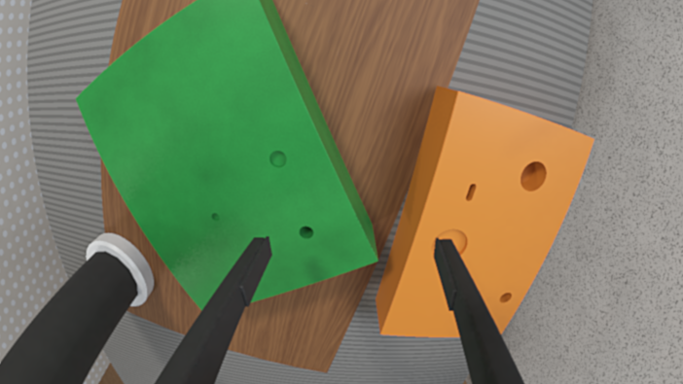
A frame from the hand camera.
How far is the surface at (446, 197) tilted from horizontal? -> 0 degrees
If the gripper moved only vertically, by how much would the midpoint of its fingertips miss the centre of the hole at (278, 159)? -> 2in
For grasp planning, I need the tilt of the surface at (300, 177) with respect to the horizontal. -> 0 degrees
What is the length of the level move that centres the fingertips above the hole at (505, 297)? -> 7in
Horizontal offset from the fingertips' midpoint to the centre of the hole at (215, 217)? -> 4in
